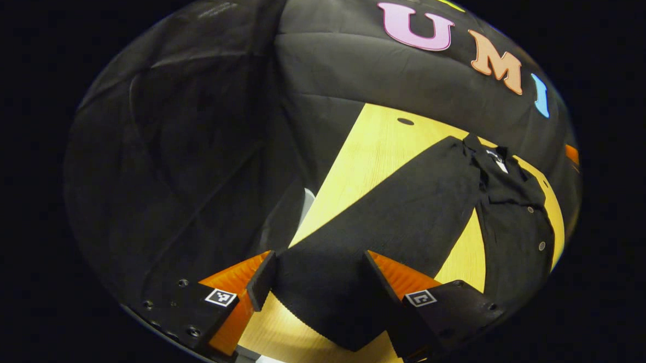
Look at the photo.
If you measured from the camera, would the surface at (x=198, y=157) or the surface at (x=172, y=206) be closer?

surface at (x=172, y=206)

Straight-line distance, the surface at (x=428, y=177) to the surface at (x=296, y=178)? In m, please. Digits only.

0.775

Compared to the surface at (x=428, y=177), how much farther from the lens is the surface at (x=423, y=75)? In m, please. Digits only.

0.202

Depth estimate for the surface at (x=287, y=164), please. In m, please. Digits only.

0.852

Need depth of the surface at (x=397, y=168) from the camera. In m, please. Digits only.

0.265

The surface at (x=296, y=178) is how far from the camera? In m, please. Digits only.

0.951

